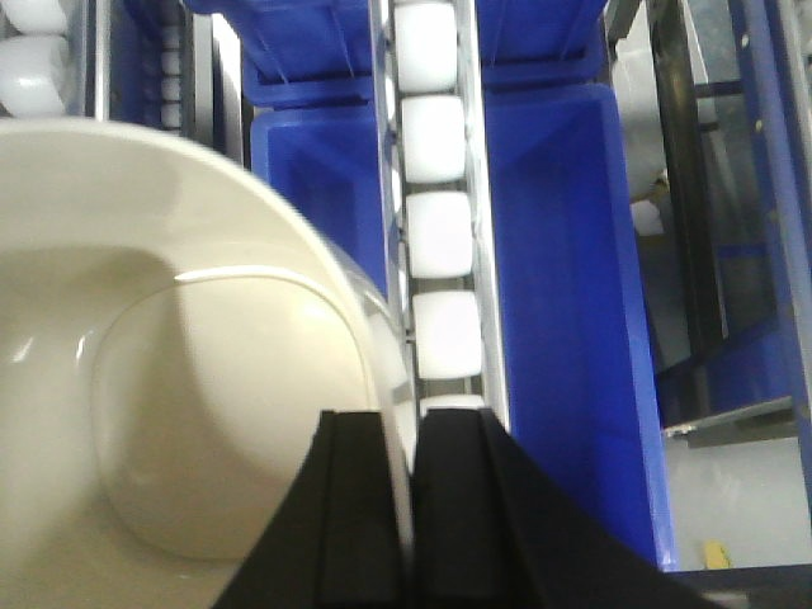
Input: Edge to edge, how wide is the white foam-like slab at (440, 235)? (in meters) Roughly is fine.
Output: Width-wise, the white foam-like slab at (440, 235) comes in at 0.02 meters.
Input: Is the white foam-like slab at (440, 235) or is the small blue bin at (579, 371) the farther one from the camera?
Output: Ranking the white foam-like slab at (440, 235) and the small blue bin at (579, 371) by depth, the farther comes out as the small blue bin.
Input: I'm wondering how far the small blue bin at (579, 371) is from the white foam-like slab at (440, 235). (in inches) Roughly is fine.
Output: Measured in 3D, the distance from the white foam-like slab at (440, 235) to the small blue bin at (579, 371) is 21 inches.
